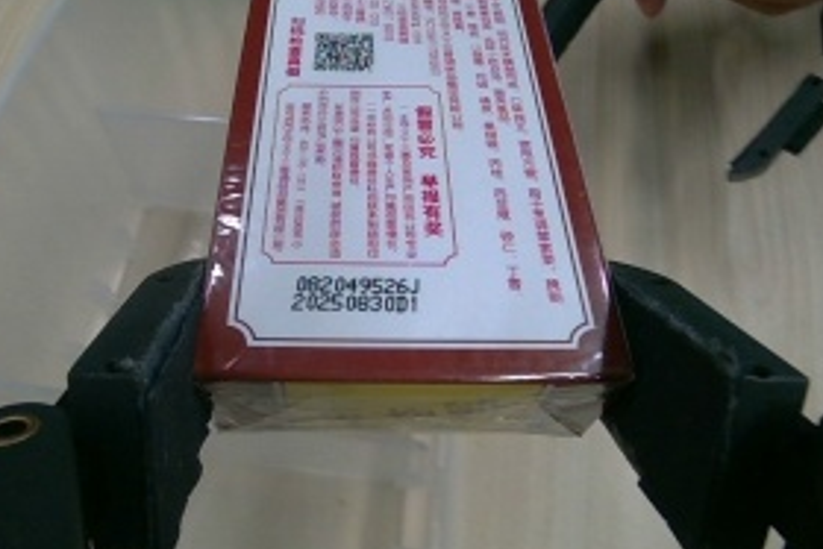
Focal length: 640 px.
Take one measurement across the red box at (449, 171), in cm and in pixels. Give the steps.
Actual span ≈ 5.0 cm
Edge pixels: (224, 169), (579, 173)
Span in the image = √((579 - 224)² + (173 - 169)²) = 355 px
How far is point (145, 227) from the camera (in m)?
0.269
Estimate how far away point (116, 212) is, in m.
0.255
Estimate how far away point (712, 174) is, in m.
0.281
